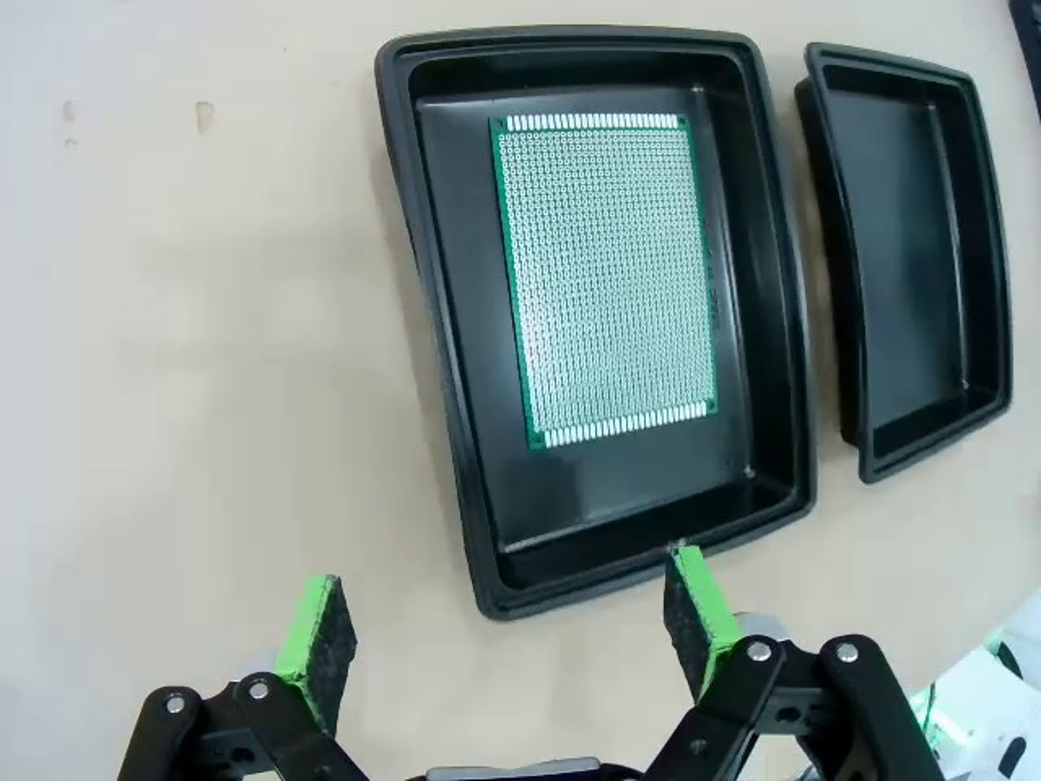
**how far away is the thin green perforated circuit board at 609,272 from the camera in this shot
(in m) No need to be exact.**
About 0.21 m from the camera.

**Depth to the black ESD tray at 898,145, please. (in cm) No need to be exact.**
I'd say 24 cm.

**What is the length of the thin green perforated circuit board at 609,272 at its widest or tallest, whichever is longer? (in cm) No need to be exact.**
I make the thin green perforated circuit board at 609,272 about 12 cm.

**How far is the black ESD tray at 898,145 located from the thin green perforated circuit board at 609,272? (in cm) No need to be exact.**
Around 18 cm.

